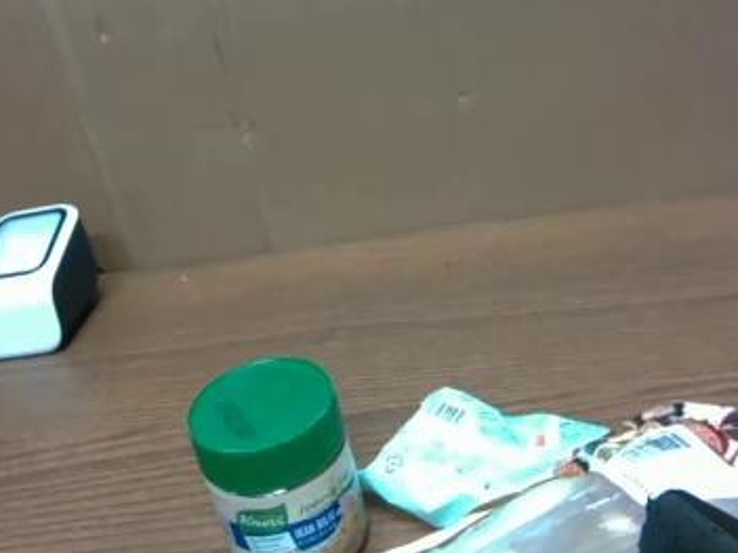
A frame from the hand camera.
**Question:** What distance along the pointing axis separates the jaws from the teal packet at (465, 453)?
A. 19.2 cm
B. 32.6 cm
**Answer:** A

**Question:** Test item: indicate whether the teal packet at (465, 453) is located left or right of the gripper.
A. right
B. left
**Answer:** A

**Question:** With 40 cm more along my pointing direction, would I still be short of the green-lidded jar at (265, 415)?
A. No
B. Yes
**Answer:** A

**Question:** sideways move needed to align with the green-lidded jar at (265, 415)?
A. right by 2.3 cm
B. left by 2.3 cm
**Answer:** B

